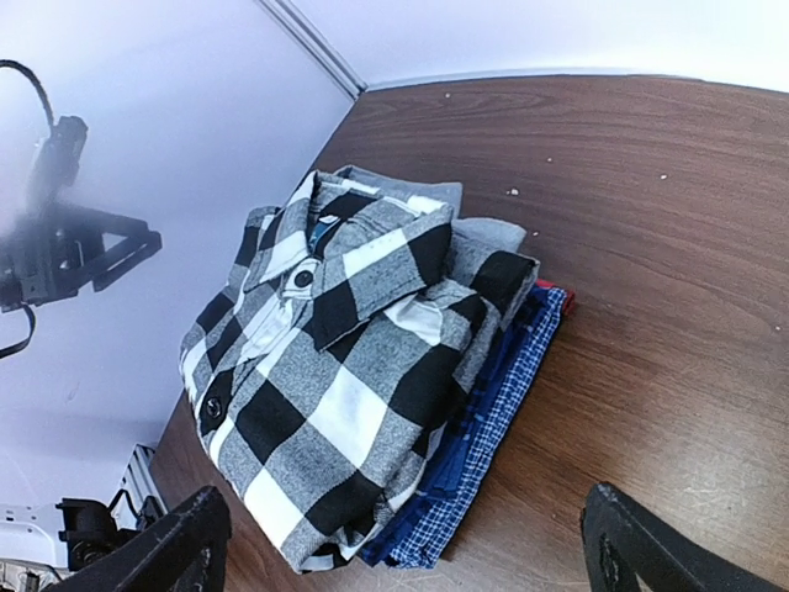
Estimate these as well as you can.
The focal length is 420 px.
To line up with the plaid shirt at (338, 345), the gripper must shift left.
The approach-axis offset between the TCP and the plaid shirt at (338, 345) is 125 millimetres.
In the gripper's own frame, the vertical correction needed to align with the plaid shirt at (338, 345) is 25 millimetres down.
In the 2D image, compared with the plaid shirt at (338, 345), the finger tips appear lower.
